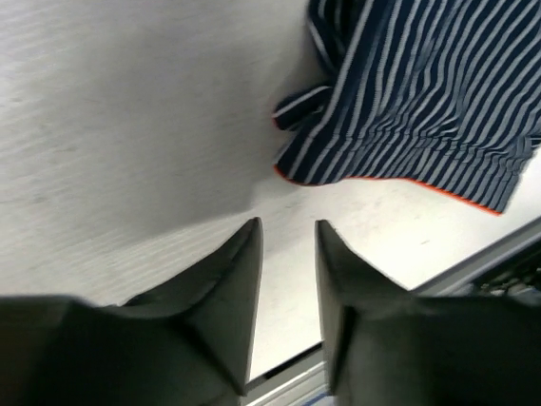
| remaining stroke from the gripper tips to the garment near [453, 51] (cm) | 5.4 |
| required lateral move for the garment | right |
